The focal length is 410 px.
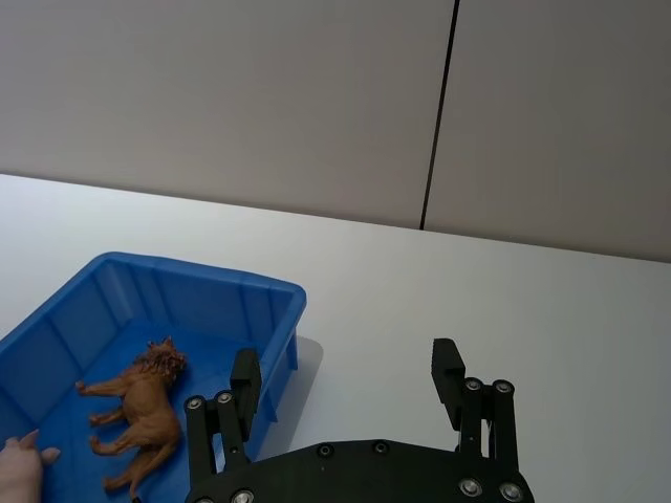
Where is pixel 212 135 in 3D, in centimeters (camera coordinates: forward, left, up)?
(48.2, 14.2, 13.6)

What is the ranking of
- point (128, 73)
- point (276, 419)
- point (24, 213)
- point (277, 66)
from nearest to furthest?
point (276, 419) < point (277, 66) < point (128, 73) < point (24, 213)

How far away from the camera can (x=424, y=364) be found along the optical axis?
33.9cm

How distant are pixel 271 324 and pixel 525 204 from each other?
304 millimetres

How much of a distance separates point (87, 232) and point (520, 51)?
49.0 cm

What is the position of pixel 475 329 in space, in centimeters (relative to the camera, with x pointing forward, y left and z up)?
(36.7, -12.7, -6.9)

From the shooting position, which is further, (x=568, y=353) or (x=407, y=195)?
(x=407, y=195)

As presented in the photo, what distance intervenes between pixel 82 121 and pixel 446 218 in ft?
1.511

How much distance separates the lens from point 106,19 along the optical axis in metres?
0.430

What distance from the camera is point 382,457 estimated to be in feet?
0.356

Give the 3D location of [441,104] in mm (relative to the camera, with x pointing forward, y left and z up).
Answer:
(407, -107, 147)

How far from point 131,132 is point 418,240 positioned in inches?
14.60

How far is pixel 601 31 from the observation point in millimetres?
341

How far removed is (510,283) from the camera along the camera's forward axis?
16.32 inches

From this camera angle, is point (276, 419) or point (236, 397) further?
point (276, 419)

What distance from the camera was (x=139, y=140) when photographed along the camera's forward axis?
0.508 metres

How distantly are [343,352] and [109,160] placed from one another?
40.9cm

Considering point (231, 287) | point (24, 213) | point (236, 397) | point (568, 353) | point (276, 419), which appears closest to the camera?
point (236, 397)

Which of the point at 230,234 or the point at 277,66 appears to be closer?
the point at 277,66

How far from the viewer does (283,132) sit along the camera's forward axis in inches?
18.16

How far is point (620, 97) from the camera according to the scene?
0.365 m

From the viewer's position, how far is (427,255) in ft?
1.467

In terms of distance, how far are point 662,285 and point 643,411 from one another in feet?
0.554
